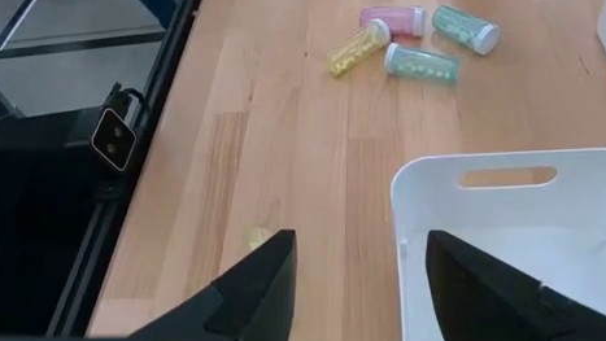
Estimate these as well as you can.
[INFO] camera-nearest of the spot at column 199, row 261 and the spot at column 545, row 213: the spot at column 545, row 213
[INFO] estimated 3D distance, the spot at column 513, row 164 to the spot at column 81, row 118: 13.0 in
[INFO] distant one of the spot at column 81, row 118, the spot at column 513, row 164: the spot at column 81, row 118
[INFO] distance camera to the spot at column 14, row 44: 82.2 in
